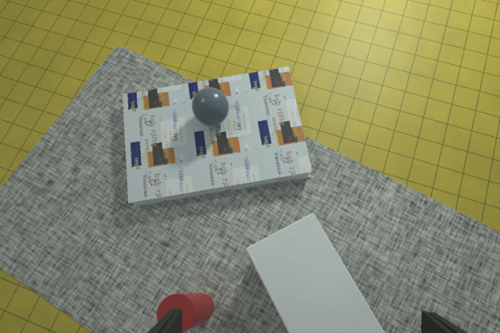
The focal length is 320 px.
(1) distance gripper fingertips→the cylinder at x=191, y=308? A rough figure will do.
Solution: 0.13 m.
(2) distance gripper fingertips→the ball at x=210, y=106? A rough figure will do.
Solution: 0.25 m.
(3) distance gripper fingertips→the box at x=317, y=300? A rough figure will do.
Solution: 0.11 m.
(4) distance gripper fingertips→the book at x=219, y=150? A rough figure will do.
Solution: 0.25 m.
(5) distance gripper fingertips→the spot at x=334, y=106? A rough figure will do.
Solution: 0.31 m.
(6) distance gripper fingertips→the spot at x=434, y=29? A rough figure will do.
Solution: 0.44 m.
